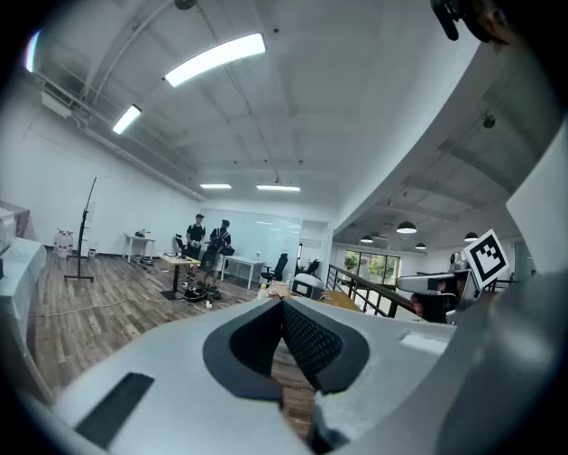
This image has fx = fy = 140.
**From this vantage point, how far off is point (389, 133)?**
1.18 metres.

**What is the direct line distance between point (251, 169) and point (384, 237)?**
6.23 metres.

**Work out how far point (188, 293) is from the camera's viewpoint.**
2.05 metres.

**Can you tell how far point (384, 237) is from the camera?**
5.44 metres.

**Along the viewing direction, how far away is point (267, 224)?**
4.73 metres.

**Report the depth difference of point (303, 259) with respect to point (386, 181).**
3.74 metres.

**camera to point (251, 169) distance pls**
4.06 metres.

